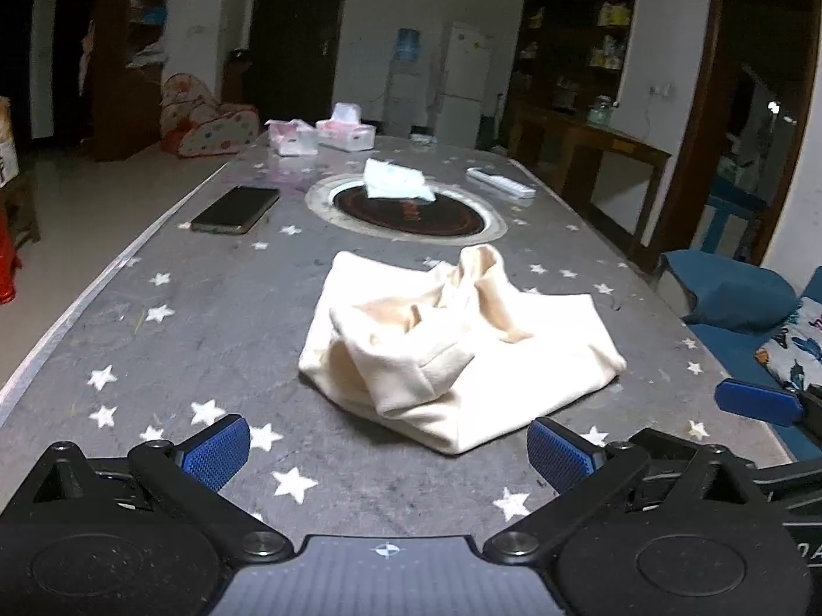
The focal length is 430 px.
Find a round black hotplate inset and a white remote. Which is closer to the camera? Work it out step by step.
Round black hotplate inset: at (446, 216), depth ≈ 66.2 cm
White remote: at (517, 189), depth ≈ 81.0 cm
Comparison: 66.2 < 81.0
Closer to the camera: round black hotplate inset
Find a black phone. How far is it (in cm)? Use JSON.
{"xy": [242, 205], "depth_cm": 55.6}
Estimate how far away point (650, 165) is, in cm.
230.1
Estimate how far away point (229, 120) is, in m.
3.14
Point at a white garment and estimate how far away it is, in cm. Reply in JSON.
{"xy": [452, 358], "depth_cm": 24.1}
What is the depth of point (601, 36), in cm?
278.1
